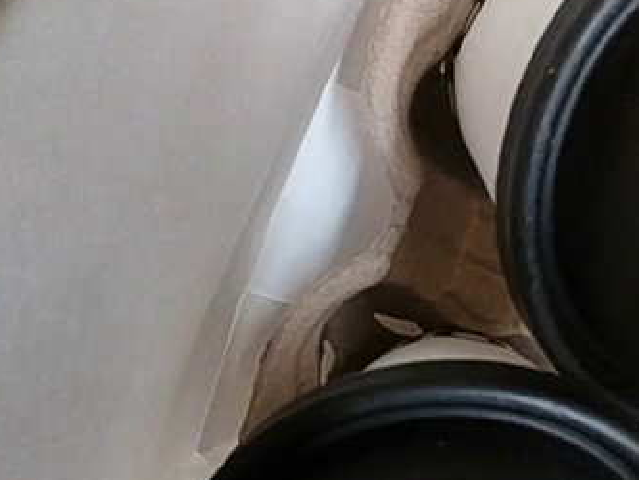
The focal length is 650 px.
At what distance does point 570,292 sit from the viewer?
0.09 m

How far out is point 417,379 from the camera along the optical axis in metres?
0.07

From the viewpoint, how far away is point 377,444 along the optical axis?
0.07 metres

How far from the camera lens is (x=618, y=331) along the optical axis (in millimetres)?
84

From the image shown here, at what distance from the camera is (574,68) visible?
8.1cm

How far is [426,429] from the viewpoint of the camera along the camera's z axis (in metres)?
0.07

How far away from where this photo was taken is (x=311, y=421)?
72 millimetres

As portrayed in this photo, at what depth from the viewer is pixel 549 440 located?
6.7 centimetres

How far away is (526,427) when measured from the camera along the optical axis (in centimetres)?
6.9
